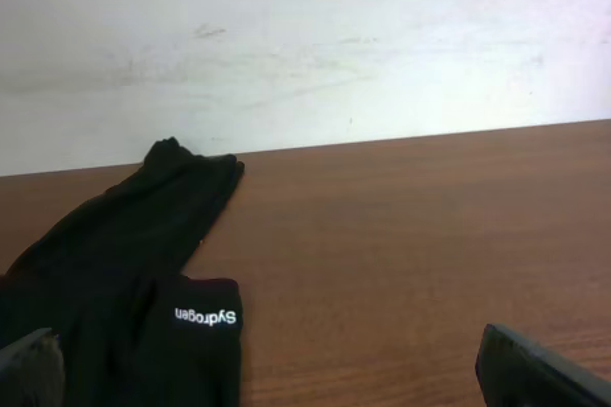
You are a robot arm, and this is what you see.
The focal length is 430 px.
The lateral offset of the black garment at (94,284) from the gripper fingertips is fifteen centimetres to the left.
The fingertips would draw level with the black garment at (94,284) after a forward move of twenty-two centimetres.
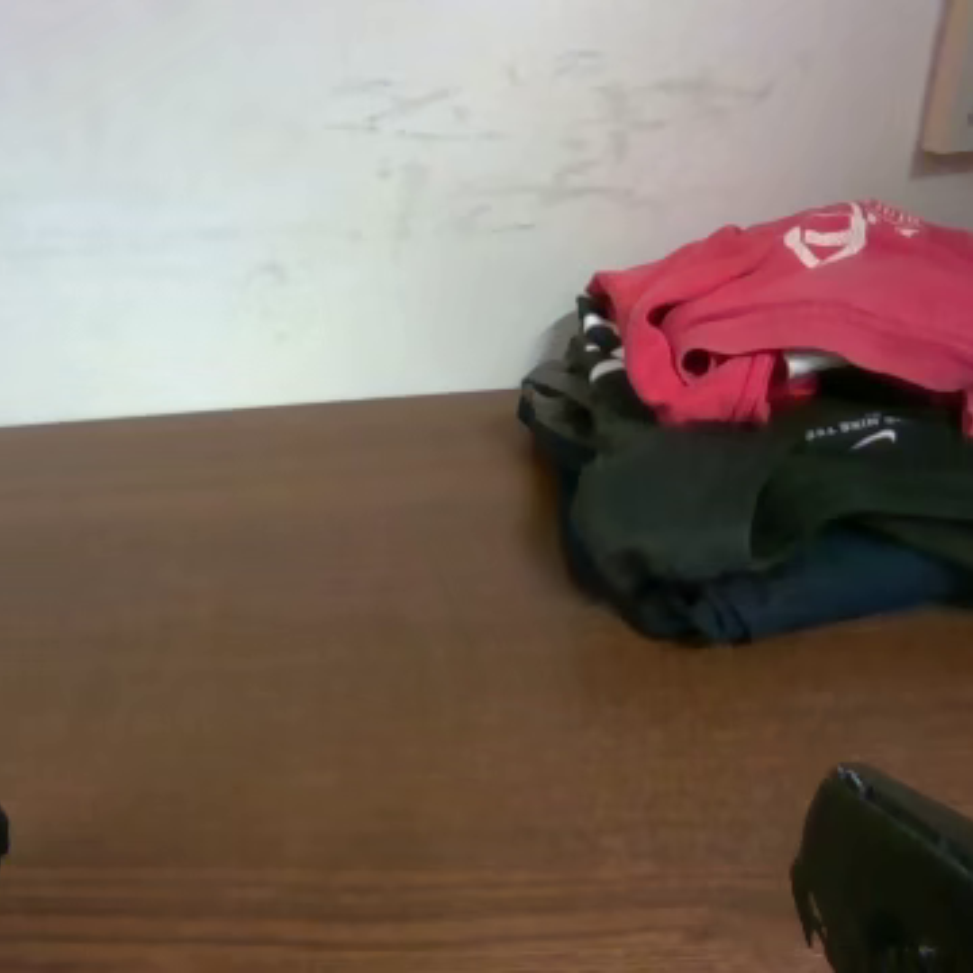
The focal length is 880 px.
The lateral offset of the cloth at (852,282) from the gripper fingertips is twenty centimetres to the right.
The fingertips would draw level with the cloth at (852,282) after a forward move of thirty-two centimetres.
